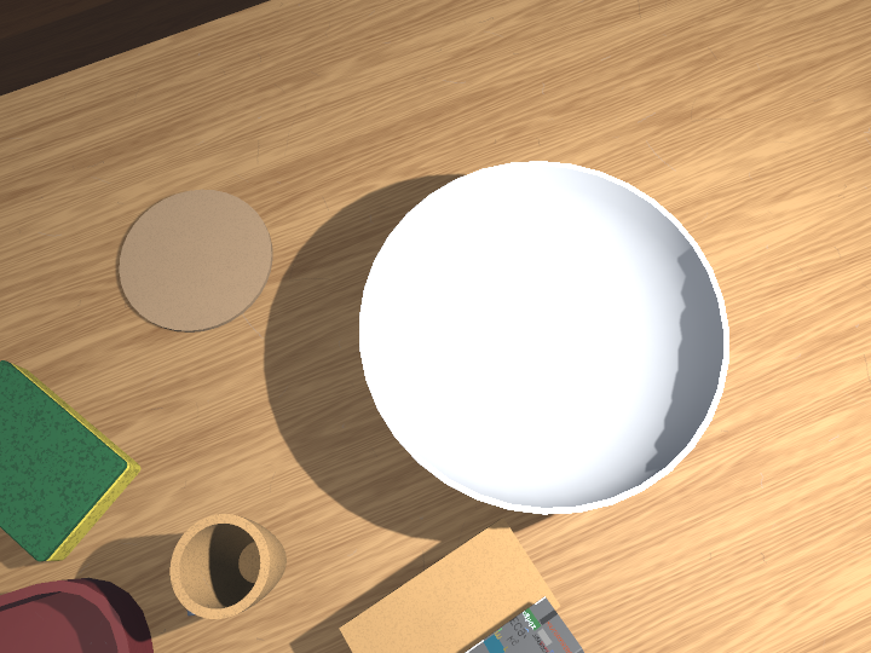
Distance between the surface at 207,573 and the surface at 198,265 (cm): 19.9
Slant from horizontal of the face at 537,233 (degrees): 52
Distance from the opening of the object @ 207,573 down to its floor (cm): 7.2
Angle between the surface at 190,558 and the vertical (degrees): 3
